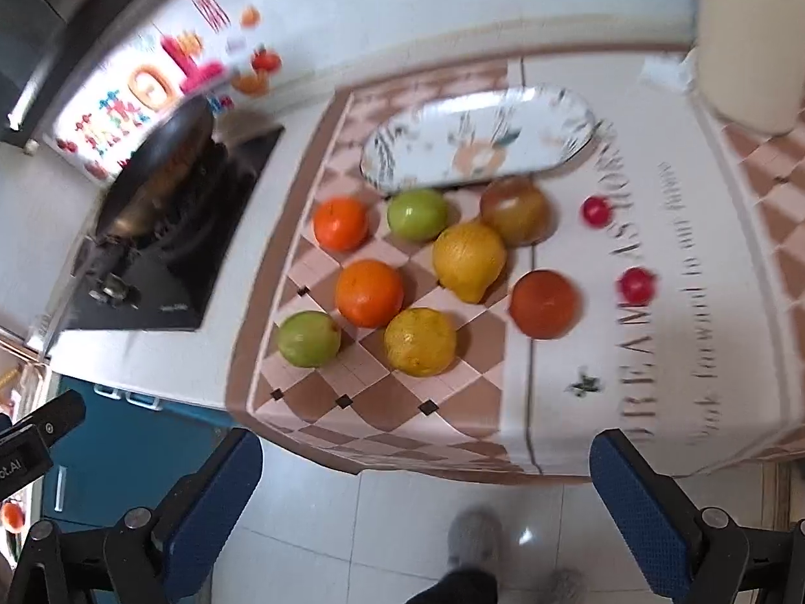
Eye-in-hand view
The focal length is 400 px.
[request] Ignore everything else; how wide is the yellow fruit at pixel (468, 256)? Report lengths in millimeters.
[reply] Roughly 60 mm
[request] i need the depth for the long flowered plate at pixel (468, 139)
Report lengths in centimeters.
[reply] Roughly 44.2 cm
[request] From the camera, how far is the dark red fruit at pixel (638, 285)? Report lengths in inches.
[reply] Roughly 11.3 in
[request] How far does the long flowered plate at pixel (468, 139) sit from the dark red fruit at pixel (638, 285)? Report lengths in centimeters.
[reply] Roughly 27.1 cm
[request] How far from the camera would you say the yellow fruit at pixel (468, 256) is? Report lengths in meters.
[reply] Roughly 0.320 m
